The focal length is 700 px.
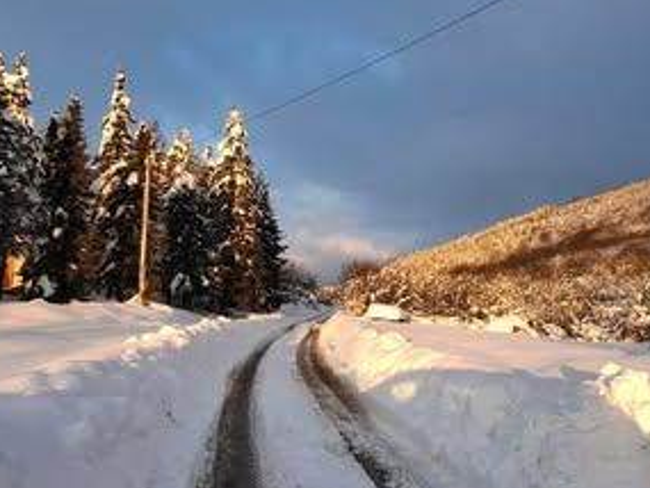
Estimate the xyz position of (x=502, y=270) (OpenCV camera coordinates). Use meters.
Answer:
(10.92, 1.60, 43.87)

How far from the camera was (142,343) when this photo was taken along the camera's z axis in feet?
59.4

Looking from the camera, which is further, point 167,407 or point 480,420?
point 167,407

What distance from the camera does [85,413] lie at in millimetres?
8998

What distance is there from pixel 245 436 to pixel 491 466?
3.93 meters

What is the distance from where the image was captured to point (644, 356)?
1441cm

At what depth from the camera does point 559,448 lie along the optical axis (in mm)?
8231

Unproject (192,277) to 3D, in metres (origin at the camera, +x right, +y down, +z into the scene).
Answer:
(-9.63, 2.38, 50.80)

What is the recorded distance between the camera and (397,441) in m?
10.6

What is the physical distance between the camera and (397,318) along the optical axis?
152 ft

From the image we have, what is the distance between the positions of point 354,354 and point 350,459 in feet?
40.3

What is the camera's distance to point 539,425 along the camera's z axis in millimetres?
8901

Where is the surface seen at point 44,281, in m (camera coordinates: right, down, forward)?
(-16.62, 2.21, 41.19)

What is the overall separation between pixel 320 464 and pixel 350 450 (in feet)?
2.90

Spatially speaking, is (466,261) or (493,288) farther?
(466,261)

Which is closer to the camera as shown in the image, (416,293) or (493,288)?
(493,288)

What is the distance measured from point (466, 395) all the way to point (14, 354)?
40.6ft

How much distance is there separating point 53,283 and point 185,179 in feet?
41.1

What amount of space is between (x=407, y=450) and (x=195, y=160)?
56665 millimetres

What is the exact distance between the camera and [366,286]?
65663mm

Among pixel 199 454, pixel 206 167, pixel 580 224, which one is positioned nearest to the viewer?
pixel 199 454

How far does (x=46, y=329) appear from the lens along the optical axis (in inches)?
1004

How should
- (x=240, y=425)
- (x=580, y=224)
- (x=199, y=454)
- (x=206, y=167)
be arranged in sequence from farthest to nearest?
(x=206, y=167)
(x=580, y=224)
(x=240, y=425)
(x=199, y=454)
